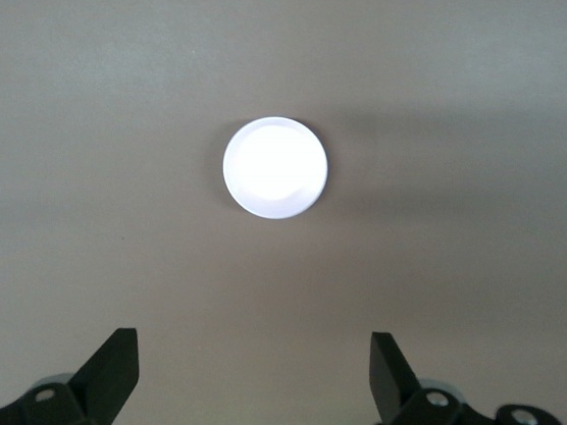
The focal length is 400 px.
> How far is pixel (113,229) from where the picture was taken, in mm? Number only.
513
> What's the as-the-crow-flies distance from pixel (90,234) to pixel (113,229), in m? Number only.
0.033
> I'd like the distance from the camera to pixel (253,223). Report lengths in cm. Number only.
51.7
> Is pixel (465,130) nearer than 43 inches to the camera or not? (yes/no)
Yes
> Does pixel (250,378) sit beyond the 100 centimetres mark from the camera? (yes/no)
No
